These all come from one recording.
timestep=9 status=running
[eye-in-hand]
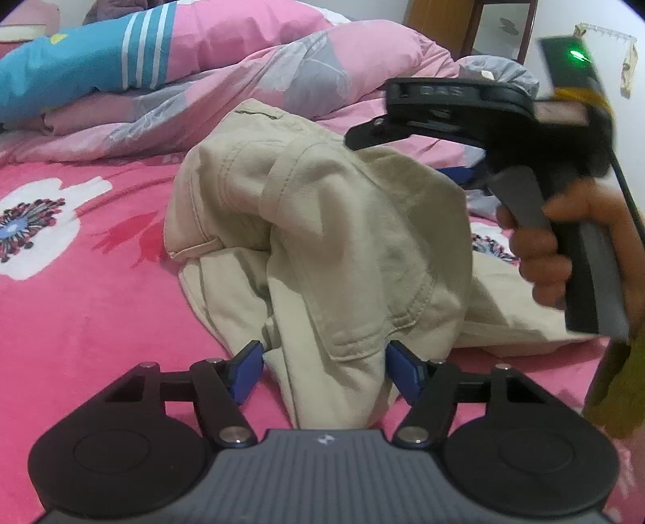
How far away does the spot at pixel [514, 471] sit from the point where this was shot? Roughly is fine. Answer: 4 cm.
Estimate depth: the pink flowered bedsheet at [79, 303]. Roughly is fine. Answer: 16 cm.
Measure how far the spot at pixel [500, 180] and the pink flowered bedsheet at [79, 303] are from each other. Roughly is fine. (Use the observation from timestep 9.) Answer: 27 cm.
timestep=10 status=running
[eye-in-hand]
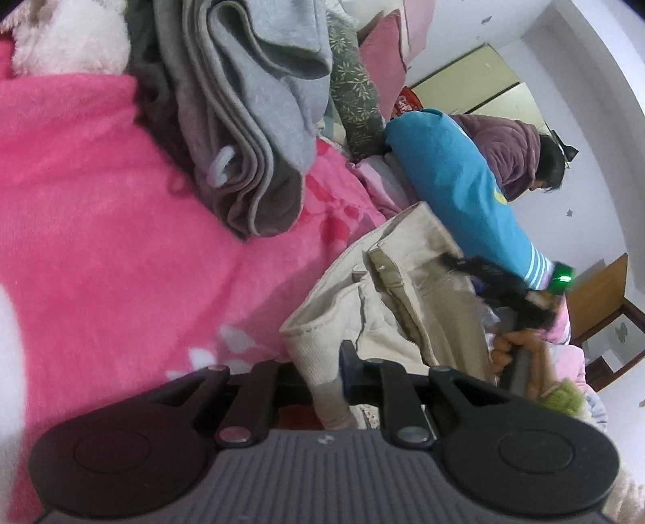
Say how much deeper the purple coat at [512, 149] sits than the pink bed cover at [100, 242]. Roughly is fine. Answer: 63 cm.
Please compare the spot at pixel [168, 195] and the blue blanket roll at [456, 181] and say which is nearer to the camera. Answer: The spot at pixel [168, 195].
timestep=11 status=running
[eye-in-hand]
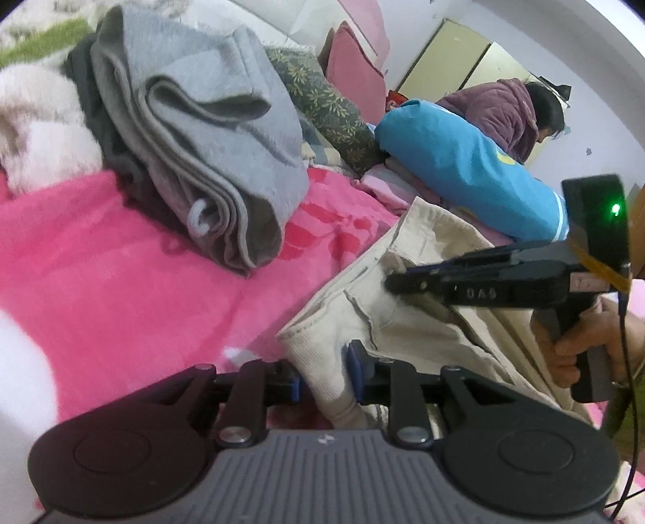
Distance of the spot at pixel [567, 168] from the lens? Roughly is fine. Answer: 177 cm.
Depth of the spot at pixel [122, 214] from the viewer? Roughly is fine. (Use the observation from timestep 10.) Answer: 10 cm.
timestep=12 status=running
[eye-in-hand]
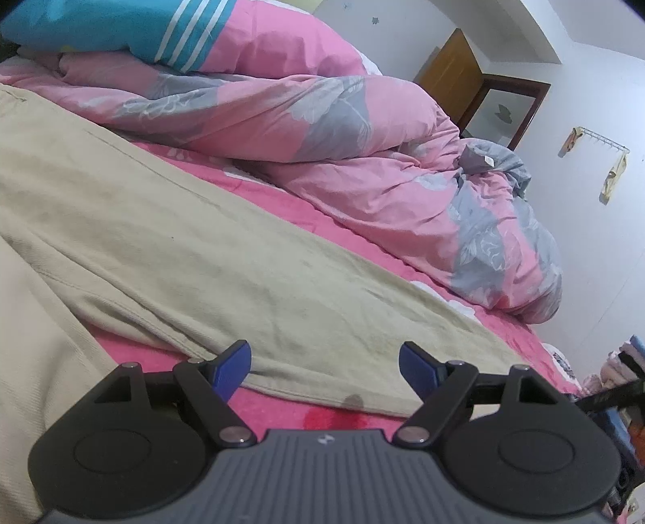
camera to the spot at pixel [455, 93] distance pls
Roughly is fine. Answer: 214 cm.
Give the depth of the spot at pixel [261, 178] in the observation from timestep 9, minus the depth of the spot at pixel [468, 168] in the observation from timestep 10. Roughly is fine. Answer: -31 cm.
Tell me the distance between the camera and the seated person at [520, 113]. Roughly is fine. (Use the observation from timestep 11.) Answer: 68 cm.
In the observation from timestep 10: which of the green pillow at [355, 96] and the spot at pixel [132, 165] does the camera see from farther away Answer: The green pillow at [355, 96].
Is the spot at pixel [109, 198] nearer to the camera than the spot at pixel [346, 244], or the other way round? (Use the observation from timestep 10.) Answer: The spot at pixel [109, 198].
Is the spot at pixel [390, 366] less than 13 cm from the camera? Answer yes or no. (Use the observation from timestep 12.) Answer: No.
